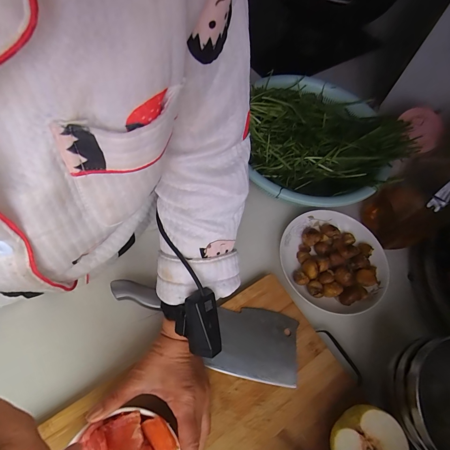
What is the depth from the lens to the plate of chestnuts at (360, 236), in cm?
47.5
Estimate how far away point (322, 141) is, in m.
0.479
